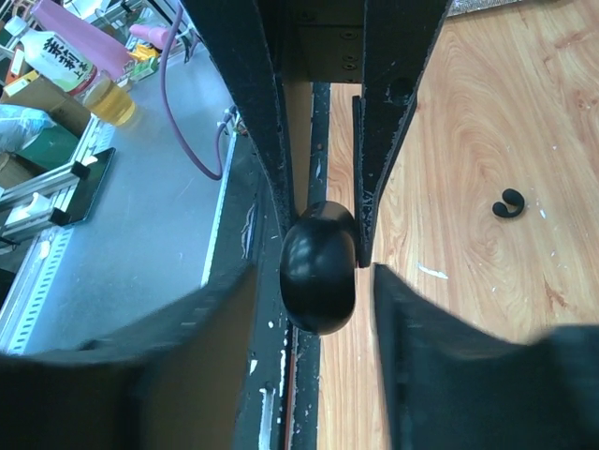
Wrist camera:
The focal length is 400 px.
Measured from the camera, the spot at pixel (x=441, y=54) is 48 cm away.
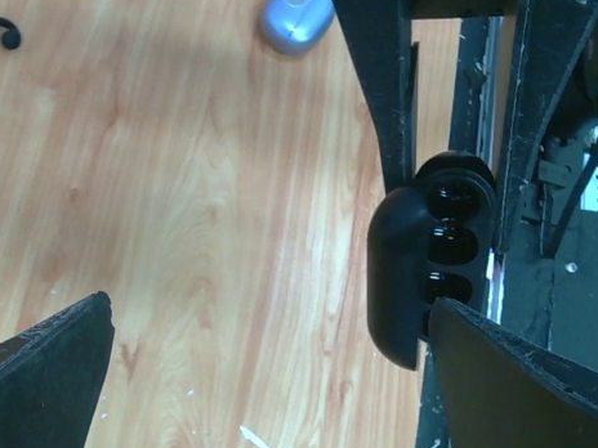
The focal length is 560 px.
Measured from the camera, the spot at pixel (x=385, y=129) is 16 cm away.
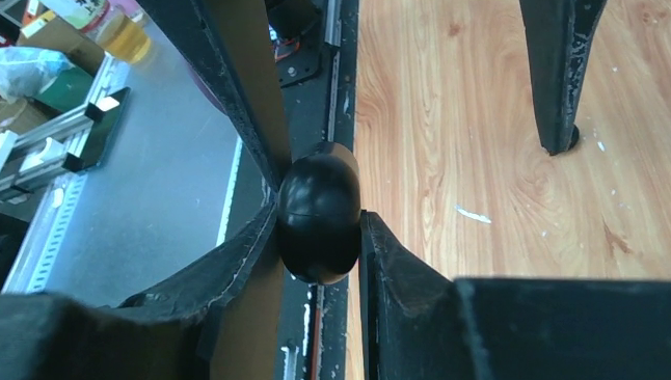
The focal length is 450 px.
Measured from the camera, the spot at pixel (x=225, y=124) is 59 cm away.
